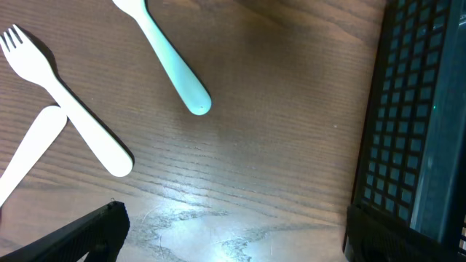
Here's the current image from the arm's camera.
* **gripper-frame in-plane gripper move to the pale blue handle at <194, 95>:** 36 mm to the left; 7 mm up
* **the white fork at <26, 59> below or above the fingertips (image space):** above
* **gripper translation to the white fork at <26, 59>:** 177 mm to the left; 40 mm up; 135 mm forward
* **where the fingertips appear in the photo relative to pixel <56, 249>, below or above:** above
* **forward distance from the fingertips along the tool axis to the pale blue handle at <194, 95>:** 136 mm
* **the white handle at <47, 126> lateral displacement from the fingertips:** 165 mm to the left
